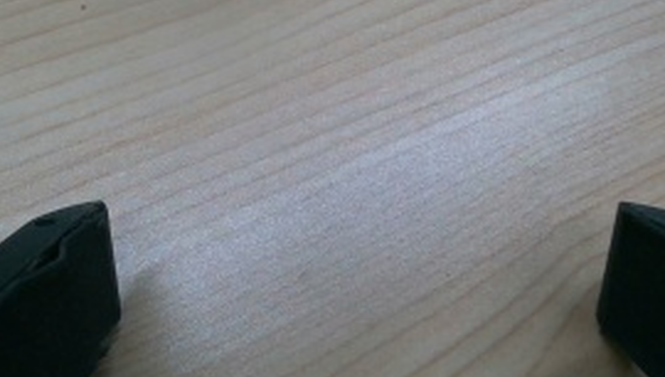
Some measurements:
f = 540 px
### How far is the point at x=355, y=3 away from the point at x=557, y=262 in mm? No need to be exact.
78 mm

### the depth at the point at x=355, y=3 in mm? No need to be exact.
136 mm

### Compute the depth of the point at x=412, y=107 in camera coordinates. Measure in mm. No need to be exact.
122 mm

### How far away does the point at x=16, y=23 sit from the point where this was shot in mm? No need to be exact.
128 mm

